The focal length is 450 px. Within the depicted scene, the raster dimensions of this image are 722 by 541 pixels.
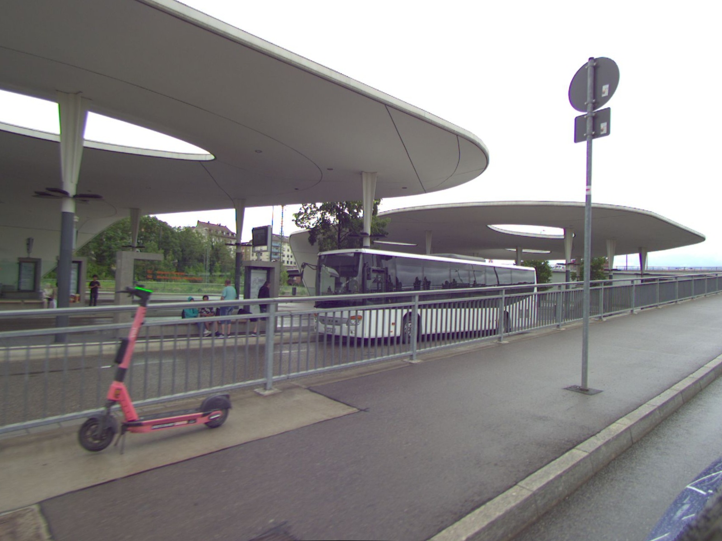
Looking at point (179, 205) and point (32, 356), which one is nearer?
point (32, 356)

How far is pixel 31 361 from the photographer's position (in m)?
9.78

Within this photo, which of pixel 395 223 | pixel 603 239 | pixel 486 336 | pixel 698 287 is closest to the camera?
pixel 486 336

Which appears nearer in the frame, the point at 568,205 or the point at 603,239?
the point at 568,205

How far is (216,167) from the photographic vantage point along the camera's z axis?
21.7 meters

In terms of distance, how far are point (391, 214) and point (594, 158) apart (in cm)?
3087

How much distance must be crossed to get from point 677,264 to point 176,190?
274 ft

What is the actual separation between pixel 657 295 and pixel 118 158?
2240cm

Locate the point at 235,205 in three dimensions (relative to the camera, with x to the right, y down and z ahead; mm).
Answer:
(-7647, -3788, 26921)

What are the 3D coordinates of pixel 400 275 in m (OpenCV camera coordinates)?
(1.56, 0.20, 17.65)

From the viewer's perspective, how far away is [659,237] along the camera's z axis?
137 feet

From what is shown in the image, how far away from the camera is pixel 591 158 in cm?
527

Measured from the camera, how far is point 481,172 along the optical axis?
874 inches

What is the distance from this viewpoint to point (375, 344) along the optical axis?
47.8 ft

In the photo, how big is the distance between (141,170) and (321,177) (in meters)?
9.01

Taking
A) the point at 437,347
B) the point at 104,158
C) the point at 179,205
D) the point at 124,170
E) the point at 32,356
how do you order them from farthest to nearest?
the point at 179,205
the point at 124,170
the point at 104,158
the point at 437,347
the point at 32,356

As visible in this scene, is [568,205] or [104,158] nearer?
[104,158]

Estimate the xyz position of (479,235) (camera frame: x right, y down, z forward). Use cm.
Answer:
(1157, -334, 4444)

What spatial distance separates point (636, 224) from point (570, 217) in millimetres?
7174

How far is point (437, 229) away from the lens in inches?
1556

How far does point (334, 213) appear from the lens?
35199mm

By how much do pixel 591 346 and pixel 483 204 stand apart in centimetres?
2401

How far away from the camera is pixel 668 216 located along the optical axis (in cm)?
3473
